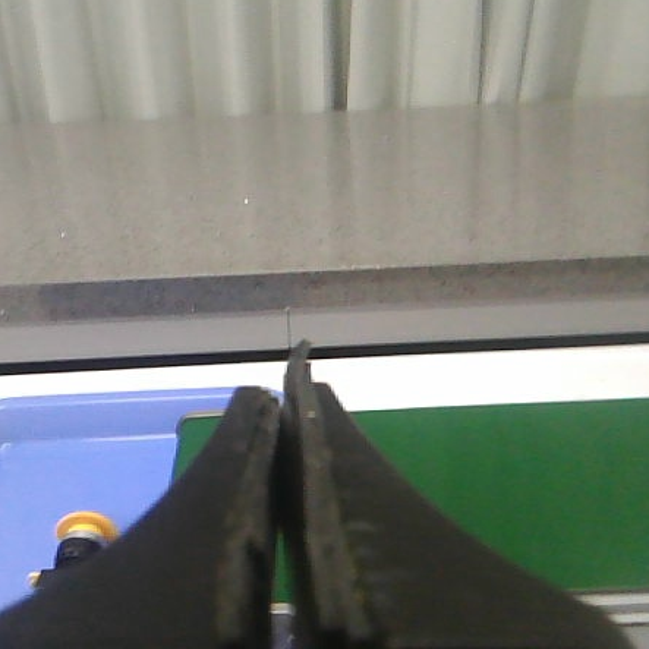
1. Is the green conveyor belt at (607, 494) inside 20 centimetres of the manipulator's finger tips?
no
